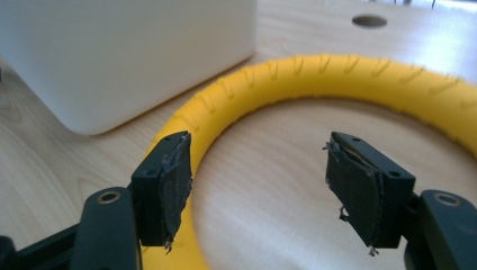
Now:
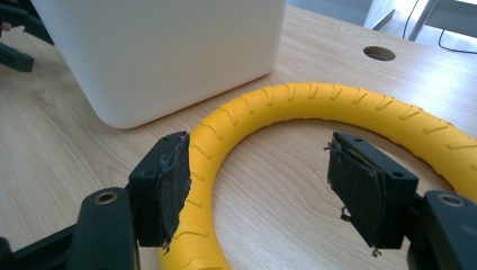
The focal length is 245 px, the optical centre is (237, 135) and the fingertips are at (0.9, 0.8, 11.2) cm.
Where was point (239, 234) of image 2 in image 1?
[228, 238]
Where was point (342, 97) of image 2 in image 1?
[332, 67]
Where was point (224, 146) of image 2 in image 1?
[202, 138]
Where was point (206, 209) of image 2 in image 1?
[188, 212]
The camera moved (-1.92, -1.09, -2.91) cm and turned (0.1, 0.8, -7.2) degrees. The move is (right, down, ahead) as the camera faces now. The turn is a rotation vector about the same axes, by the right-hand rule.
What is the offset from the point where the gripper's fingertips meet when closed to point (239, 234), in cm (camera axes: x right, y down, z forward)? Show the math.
Match in image 1: (228, 238)
Lens distortion: small
Corrected for the turn = (228, 238) rotated by (-0.1, -0.8, 7.2) degrees = (212, 236)
Disparity in x = 212 - 239 = -27 px
Pixels from centre = 212 - 237 = -25 px
Depth = (focal length * move right - pixels from centre * move ahead) / disparity = (245 * (-1.92) - (-25) * (-2.91)) / (-27) = (-470.4 - 72.75) / (-27) = -543.15 / (-27) = 20.1 cm
Right of the camera = (x - centre x) * depth / focal length = (239 - 237) * 20.1 / 245 = 0.2 cm
Down from the camera = (y - centre y) * depth / focal length = (234 - 135) * 20.1 / 245 = 8.1 cm
From the fingertips = (right, down, depth) - fingertips = (0.2, 8.1, 20.1) - (0.9, 0.8, 11.2) = (-0.7, 7.3, 8.9) cm
If I closed now, would that point be between the fingertips? no
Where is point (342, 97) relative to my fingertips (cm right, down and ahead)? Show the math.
Match in image 1: (332, 67)
Lens distortion: small
Corrected for the turn = (332, 67) rotated by (-0.1, -0.8, 7.2) degrees = (336, 80)
Disparity in y = 80 - 97 = -17 px
Pixels from centre = 80 - 135 = -55 px
Depth = (focal length * move down - pixels from centre * move ahead) / disparity = (245 * (-1.09) - (-55) * (-2.91)) / (-17) = (-267.05 - 160.05) / (-17) = -427.1 / (-17) = 25.1 cm
Right of the camera = (x - centre x) * depth / focal length = (342 - 237) * 25.1 / 245 = 10.8 cm
Down from the camera = (y - centre y) * depth / focal length = (97 - 135) * 25.1 / 245 = -3.9 cm
From the fingertips = (right, down, depth) - fingertips = (10.8, -3.9, 25.1) - (0.9, 0.8, 11.2) = (9.9, -4.7, 13.9) cm
If I closed now, would that point be between the fingertips? no
